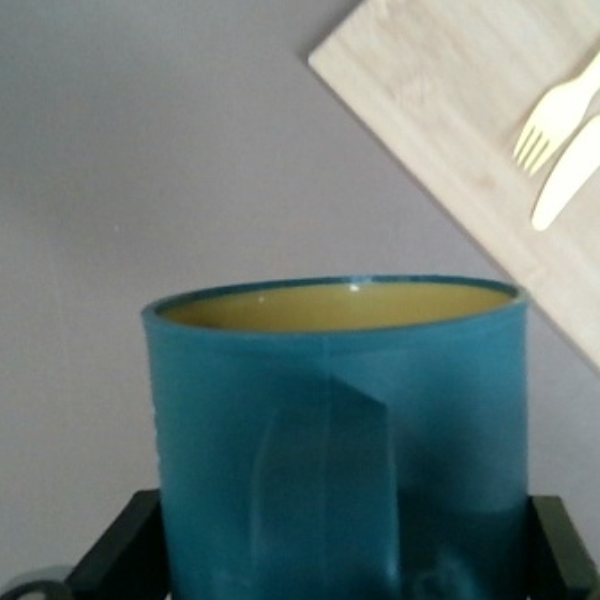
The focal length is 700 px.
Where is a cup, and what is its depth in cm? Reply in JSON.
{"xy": [341, 416], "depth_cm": 10.4}
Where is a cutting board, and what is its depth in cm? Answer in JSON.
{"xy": [504, 4], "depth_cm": 38.6}
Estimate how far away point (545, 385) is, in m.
0.462
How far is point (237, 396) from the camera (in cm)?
10.8
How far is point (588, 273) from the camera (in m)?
0.431
